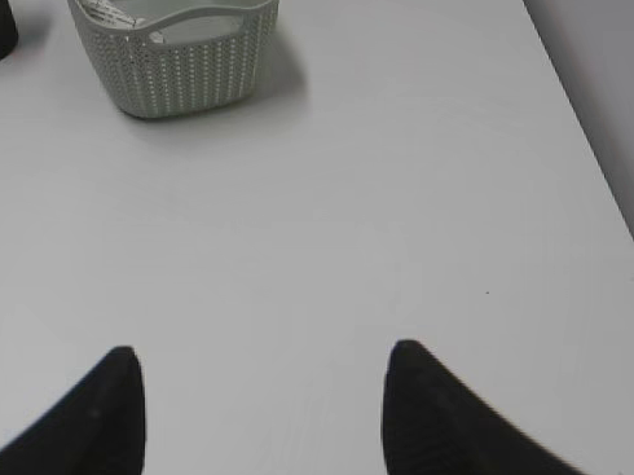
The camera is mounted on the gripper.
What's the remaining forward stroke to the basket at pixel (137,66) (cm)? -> ~36 cm
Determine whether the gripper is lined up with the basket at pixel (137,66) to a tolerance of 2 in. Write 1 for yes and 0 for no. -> 0
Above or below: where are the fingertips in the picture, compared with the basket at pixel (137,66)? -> below
